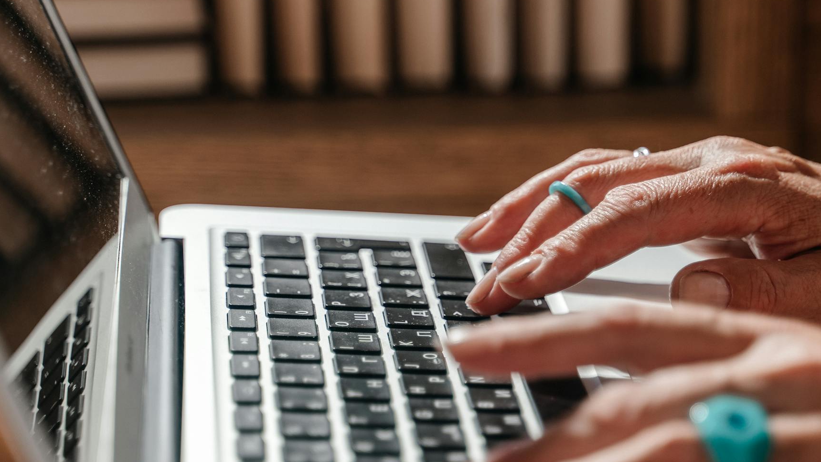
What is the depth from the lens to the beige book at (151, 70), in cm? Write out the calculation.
Edges: (87, 73), (207, 68)
Real size across the view ≈ 7.3 cm
Apparent size = √((207 − 87)² + (73 − 68)²) = 120 px
Focal length ≈ 2880 px
Distance from the camera = focal length × real size / apparent size = 2880 × 7.3 / 120 = 175.2 cm
